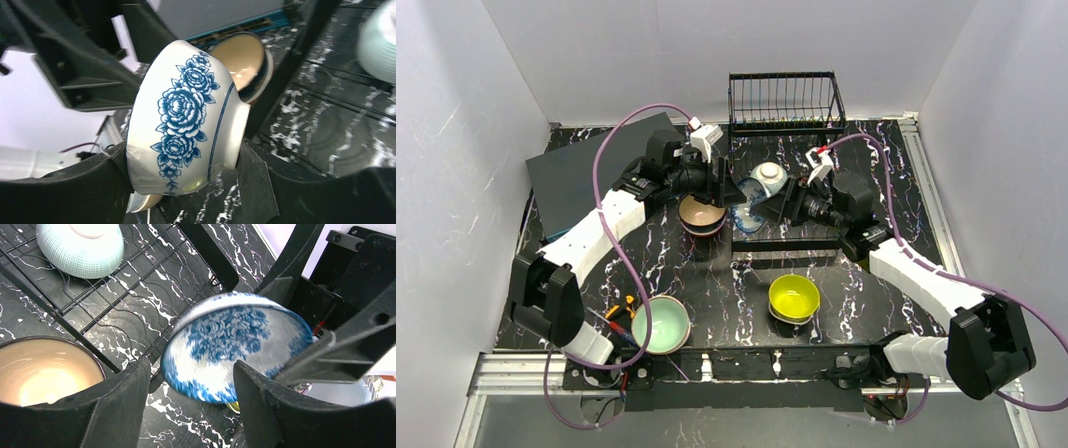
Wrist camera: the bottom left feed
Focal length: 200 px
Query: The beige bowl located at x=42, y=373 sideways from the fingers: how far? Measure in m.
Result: left 0.171 m
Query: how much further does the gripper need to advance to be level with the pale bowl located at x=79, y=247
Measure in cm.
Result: 16.4 cm
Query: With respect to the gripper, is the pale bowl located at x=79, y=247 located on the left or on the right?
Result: left
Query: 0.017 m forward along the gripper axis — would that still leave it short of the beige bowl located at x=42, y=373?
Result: yes
